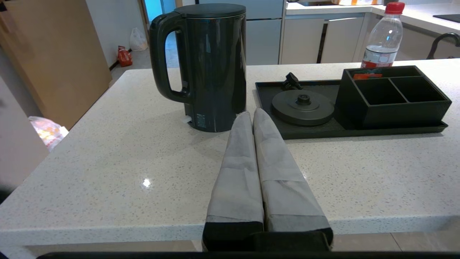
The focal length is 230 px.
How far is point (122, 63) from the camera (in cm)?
337.2
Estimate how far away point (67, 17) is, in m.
2.077
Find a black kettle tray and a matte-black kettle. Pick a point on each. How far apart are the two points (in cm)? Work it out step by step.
Black kettle tray: pixel (339, 128), depth: about 48.9 cm
Matte-black kettle: pixel (208, 24), depth: about 37.2 cm
Offset in the image plane: about 30.9 cm
Depth offset = 48.9 - 37.2 = 11.7 cm
Total distance = sqrt(offset in the image plane^2 + depth offset^2) = sqrt(30.9^2 + 11.7^2) = 33.0 cm
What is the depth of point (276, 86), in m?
0.655
